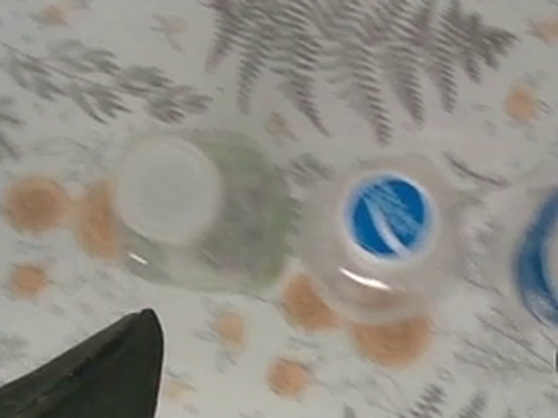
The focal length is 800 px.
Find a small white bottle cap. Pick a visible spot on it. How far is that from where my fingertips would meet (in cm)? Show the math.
Where the fingertips would meet: pixel (358, 333), depth ≈ 14.9 cm
Small white bottle cap: pixel (168, 188), depth ≈ 24.6 cm
Ahead = object depth - fingertip depth = 24.6 - 14.9 = 9.7 cm
Right of the fingertips ≈ -6.0 cm
Down from the fingertips ≈ -3.2 cm
Distance = √(ahead² + right² + down²) = √(9.7² + (-6.0)² + (-3.2)²) = 11.8 cm
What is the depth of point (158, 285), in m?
0.396
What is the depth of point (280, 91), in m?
0.406
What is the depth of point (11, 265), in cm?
39.5
